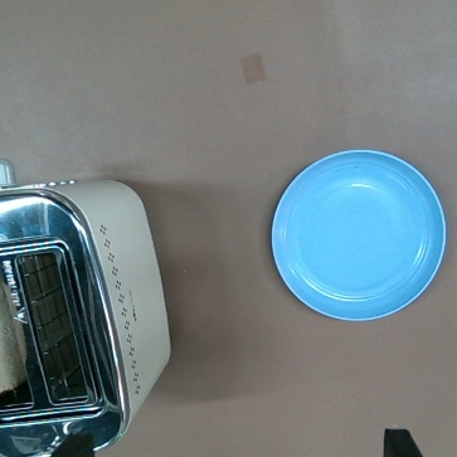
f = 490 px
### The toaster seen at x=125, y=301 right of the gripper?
nope

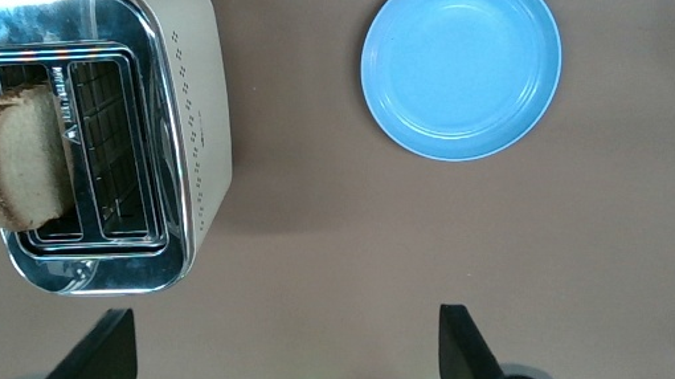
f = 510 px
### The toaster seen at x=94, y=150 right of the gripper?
nope

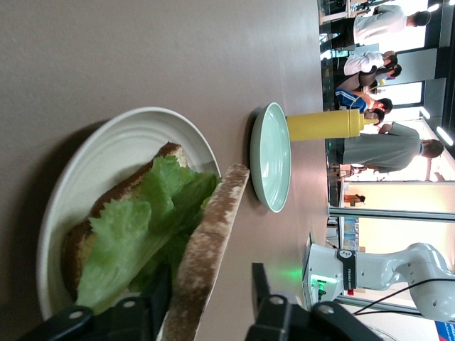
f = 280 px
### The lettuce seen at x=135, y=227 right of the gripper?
nope

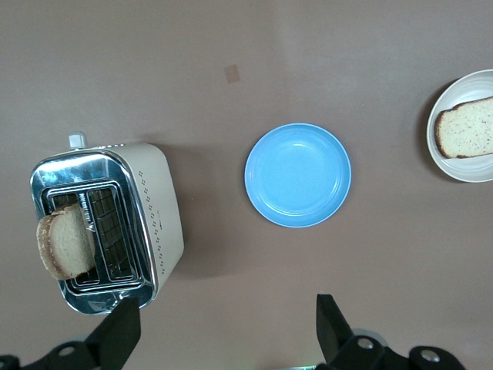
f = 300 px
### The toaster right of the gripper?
nope

